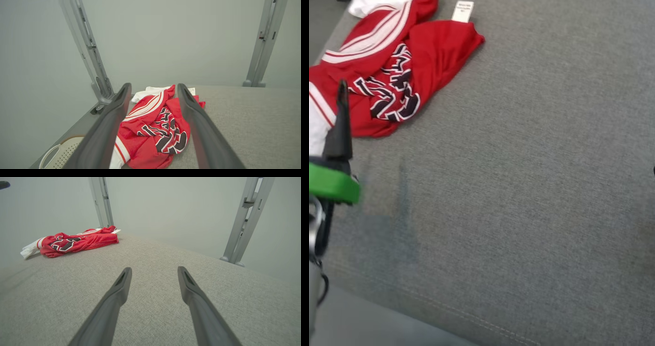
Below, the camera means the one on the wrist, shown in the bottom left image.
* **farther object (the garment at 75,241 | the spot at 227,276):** the garment at 75,241
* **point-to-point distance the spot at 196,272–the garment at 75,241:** 14.4 inches
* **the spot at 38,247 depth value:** 14.0 inches
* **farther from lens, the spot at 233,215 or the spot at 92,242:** the spot at 233,215
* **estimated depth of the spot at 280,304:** 6.9 inches
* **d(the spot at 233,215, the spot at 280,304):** 16.6 inches
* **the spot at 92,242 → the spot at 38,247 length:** 6.7 inches
